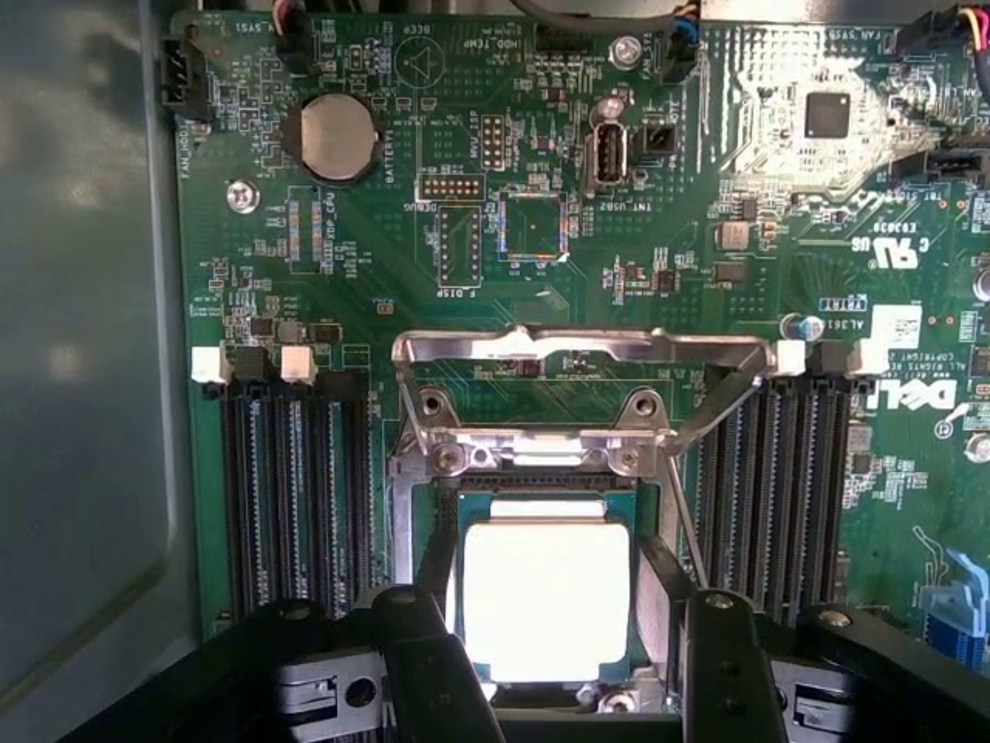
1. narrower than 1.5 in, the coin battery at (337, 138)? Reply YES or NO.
YES
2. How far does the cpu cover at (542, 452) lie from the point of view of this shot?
Approximately 6.0 in
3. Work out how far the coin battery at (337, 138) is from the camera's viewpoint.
Approximately 5.7 in
